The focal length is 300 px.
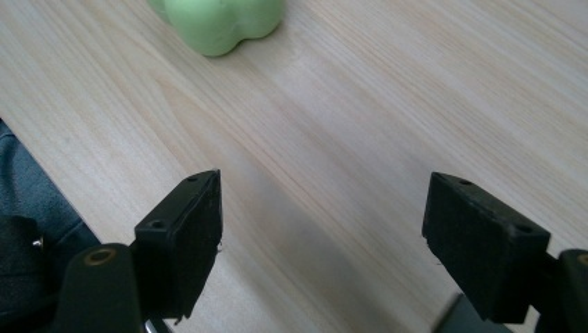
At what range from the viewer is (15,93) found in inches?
5.89

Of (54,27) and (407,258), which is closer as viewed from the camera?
(407,258)

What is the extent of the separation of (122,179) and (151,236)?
0.088 metres

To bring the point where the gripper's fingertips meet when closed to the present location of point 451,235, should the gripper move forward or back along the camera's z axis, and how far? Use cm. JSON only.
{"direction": "back", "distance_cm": 2.7}

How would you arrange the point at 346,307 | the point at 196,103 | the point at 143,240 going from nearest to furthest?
the point at 143,240
the point at 346,307
the point at 196,103

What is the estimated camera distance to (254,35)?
14.1cm

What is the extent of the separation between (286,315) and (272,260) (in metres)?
0.023

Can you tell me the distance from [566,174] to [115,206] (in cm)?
20.0

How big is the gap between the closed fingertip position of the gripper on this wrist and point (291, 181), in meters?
0.024

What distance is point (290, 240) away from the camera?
0.423 ft

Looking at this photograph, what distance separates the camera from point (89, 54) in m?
0.153

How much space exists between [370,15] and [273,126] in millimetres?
76

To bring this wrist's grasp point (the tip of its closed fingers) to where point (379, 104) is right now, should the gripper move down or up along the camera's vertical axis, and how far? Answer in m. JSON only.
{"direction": "up", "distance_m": 0.038}

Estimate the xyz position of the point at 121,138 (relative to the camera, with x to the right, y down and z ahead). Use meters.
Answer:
(-0.081, -0.014, 0.142)

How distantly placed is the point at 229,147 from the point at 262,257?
2.02 inches

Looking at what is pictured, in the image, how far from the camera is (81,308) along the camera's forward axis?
5.0 centimetres

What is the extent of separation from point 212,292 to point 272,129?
75 mm

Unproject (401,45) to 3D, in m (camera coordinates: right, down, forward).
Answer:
(0.053, -0.060, 0.147)

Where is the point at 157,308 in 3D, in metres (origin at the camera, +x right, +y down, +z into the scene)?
(-0.031, 0.033, 0.069)

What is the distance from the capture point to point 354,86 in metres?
0.143

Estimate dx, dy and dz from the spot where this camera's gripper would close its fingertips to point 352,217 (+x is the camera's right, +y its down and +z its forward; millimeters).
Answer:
(17, 13, 18)

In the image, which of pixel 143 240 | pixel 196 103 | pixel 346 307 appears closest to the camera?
pixel 143 240

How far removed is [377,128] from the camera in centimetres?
13.8

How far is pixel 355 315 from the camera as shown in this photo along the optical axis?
12.2cm

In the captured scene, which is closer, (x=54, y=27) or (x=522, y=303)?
(x=522, y=303)

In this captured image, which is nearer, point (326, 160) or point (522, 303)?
point (522, 303)

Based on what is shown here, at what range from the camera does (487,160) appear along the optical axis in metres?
0.133
